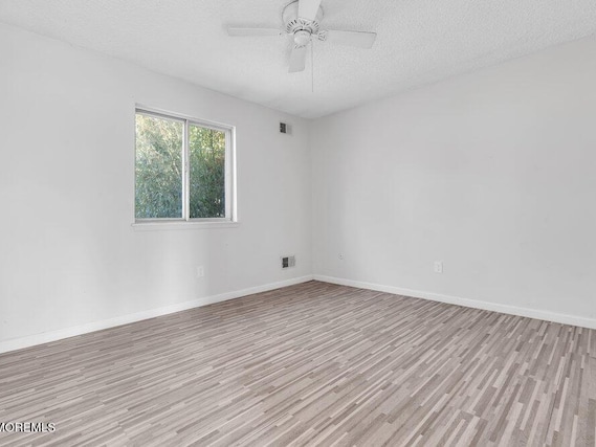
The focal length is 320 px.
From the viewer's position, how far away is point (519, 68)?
318 cm

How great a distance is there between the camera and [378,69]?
3.33 metres

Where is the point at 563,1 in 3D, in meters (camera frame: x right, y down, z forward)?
(1.89, -1.59, 2.34)

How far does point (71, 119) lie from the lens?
266cm

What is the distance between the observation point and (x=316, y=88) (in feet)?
12.4

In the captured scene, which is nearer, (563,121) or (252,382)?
(252,382)

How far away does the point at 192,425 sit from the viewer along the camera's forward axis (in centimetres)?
151

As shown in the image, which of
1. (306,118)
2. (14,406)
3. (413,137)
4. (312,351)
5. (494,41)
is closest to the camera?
(14,406)

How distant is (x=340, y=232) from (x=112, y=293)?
3.02 m

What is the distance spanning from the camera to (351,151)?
455 cm

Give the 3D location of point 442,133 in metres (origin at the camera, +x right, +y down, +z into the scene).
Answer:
(1.65, -1.03, 3.69)

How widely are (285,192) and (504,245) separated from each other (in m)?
2.72

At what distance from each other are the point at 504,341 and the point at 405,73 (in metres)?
2.73

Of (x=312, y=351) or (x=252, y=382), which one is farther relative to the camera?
(x=312, y=351)

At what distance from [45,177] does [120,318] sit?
1396mm

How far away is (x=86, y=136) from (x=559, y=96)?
427 cm

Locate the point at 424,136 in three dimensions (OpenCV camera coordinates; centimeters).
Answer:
(150, -104, 383)

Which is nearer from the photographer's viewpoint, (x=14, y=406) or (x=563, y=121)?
(x=14, y=406)

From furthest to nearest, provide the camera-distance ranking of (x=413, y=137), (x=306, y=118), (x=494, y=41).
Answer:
(x=306, y=118)
(x=413, y=137)
(x=494, y=41)

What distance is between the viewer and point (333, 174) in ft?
15.7

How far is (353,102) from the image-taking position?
14.0 feet

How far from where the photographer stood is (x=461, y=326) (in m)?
2.90

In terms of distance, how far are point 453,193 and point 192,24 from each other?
307 cm
